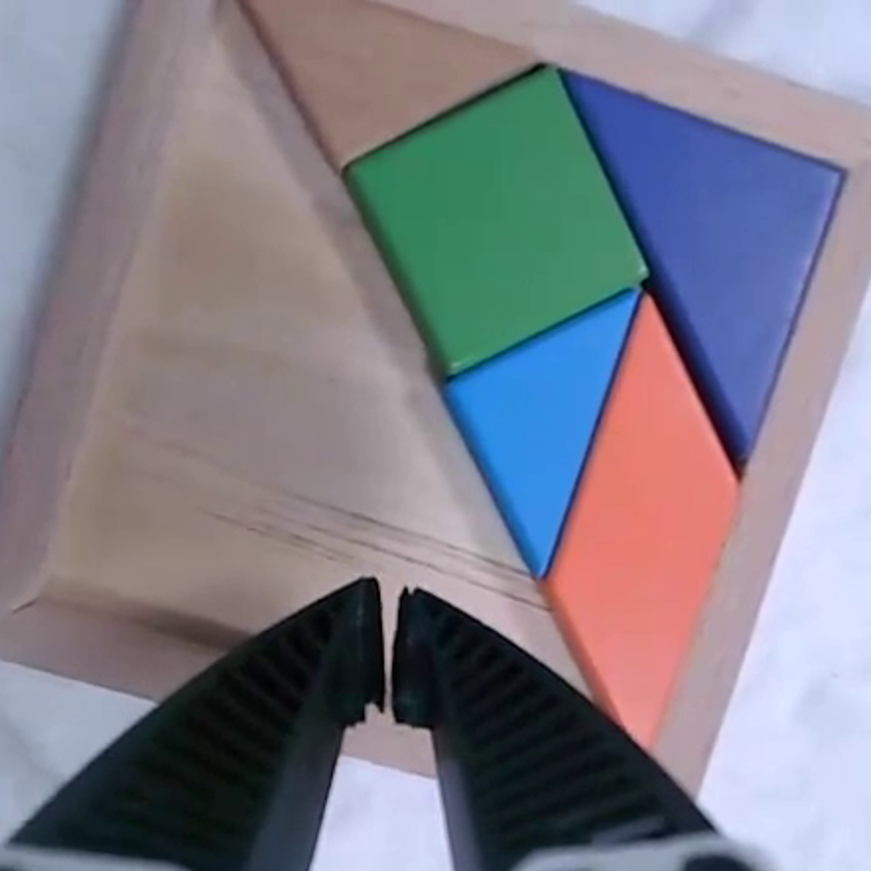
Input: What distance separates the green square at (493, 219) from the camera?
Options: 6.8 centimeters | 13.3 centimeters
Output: 13.3 centimeters
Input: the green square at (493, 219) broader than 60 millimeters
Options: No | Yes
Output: No
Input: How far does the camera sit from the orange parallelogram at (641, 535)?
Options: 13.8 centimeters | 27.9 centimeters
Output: 13.8 centimeters
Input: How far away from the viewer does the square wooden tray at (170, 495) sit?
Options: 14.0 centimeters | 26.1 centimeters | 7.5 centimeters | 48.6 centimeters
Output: 14.0 centimeters
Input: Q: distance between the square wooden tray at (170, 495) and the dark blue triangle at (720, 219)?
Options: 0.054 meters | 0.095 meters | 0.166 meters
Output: 0.095 meters
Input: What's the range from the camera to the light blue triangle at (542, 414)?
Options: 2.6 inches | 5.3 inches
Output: 5.3 inches
